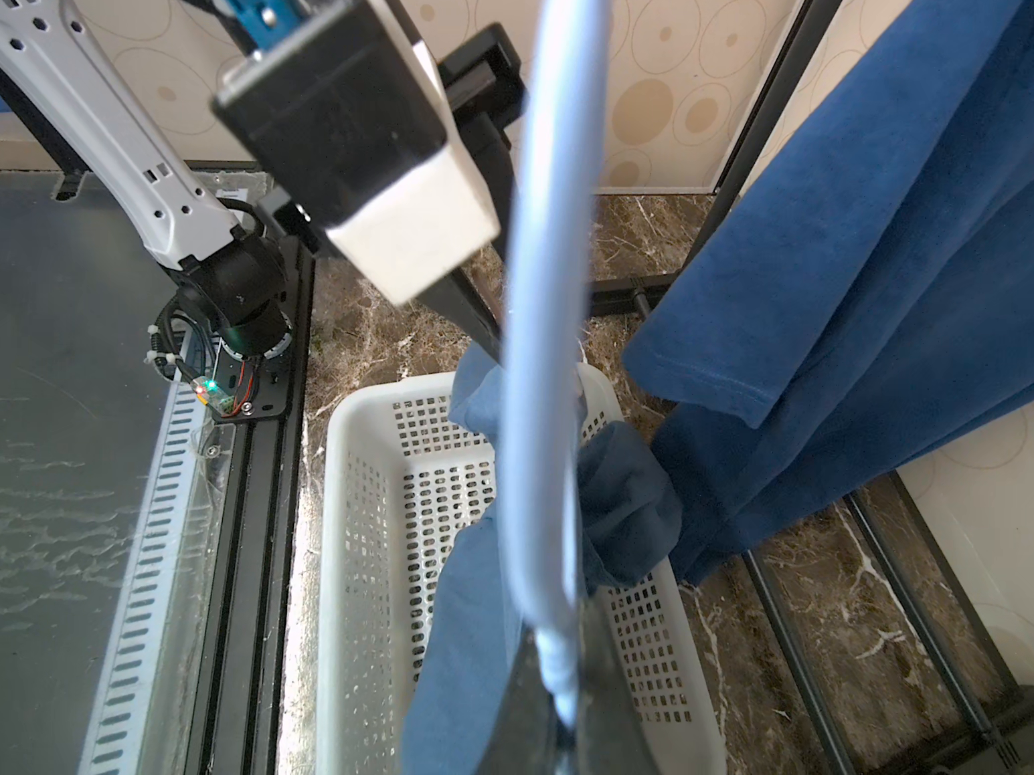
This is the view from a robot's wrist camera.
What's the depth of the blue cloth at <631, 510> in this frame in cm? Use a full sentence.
The blue cloth at <631, 510> is at a depth of 39.3 centimetres.

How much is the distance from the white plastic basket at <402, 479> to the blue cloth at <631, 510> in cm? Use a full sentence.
The blue cloth at <631, 510> lies at a distance from the white plastic basket at <402, 479> of about 24.2 centimetres.

